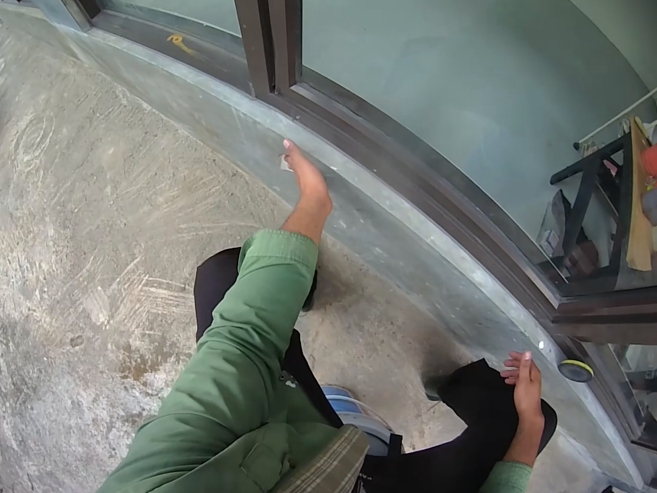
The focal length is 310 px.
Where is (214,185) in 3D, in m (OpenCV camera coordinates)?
(-0.383, -0.213, 0.984)

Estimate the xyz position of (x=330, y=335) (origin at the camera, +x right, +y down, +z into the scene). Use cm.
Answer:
(0.9, 27.2, 92.2)

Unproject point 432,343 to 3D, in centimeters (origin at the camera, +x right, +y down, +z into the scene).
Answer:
(35.1, 31.4, 95.2)

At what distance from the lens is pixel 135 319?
0.862m

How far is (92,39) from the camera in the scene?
0.581 meters

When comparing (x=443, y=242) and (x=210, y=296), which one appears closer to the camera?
(x=210, y=296)

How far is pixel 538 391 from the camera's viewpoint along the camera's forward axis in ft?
1.415

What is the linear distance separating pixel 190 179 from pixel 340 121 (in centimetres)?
69.0

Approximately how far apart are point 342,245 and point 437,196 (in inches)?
19.56

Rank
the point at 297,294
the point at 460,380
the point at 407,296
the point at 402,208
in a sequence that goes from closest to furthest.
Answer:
the point at 297,294 < the point at 402,208 < the point at 460,380 < the point at 407,296

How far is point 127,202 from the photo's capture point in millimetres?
932

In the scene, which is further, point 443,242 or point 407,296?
point 407,296

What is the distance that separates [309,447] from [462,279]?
42.9cm

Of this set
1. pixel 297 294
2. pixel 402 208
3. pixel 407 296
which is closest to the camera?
pixel 297 294

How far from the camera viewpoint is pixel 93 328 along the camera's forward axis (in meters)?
0.817

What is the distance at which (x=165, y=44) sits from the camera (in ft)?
1.740

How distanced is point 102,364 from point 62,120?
3.704 feet

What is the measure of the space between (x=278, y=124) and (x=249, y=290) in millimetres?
337

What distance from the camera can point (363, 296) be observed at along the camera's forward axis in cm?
96.2

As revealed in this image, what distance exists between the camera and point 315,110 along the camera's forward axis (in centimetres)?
49.5

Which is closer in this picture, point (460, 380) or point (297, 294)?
point (297, 294)

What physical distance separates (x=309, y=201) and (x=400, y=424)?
32.41 inches

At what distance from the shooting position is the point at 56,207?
88.3 cm
